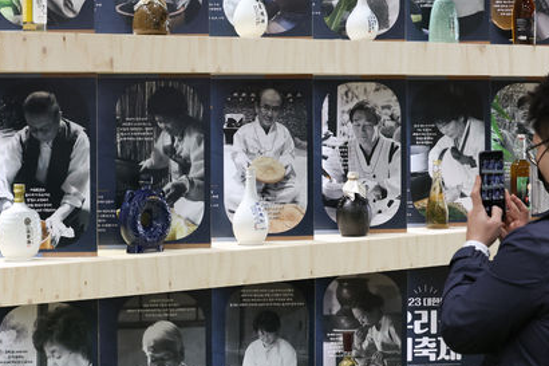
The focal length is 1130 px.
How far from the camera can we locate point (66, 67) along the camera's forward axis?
2.69 meters

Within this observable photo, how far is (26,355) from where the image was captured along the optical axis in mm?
2790

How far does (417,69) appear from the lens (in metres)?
3.29

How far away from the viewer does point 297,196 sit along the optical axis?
10.6 ft

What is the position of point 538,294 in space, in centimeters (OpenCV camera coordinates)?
(49, 21, 213)

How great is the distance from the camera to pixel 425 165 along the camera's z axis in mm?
3484

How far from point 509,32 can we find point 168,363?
1548 mm

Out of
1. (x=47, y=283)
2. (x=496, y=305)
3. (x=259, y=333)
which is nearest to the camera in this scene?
(x=496, y=305)

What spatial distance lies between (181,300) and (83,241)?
35 cm

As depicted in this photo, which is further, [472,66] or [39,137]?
[472,66]

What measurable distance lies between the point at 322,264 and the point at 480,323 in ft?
3.25

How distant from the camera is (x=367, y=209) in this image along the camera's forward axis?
10.7 ft

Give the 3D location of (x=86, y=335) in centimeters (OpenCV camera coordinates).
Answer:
(-47, 39, 284)

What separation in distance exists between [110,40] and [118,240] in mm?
526

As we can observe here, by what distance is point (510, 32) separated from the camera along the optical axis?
3657mm

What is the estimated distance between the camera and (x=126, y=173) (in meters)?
2.95

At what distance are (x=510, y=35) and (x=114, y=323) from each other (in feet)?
5.25

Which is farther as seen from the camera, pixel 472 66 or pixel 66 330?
pixel 472 66

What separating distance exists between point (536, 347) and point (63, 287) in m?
1.11

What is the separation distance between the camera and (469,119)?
3.54 meters

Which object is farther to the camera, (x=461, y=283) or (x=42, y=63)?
(x=42, y=63)

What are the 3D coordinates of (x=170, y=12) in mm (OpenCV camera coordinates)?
(-275, -451, 2999)

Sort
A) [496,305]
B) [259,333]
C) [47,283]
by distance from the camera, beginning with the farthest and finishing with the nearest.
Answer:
[259,333]
[47,283]
[496,305]
